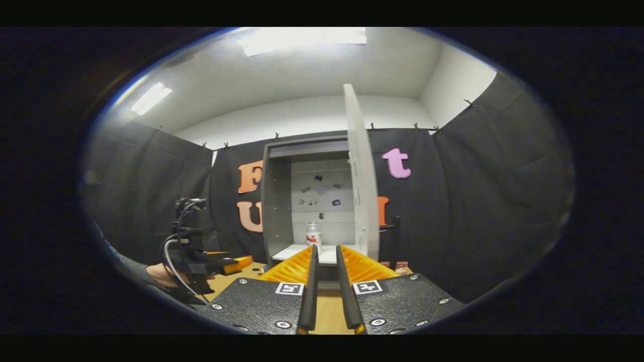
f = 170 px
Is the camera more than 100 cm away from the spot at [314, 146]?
nope
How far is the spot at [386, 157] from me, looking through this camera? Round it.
117 cm
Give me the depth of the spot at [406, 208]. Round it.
105 cm
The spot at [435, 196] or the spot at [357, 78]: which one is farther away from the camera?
the spot at [357, 78]
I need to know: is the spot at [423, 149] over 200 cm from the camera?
nope
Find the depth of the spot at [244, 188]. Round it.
128 cm
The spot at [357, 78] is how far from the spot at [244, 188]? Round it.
204 cm
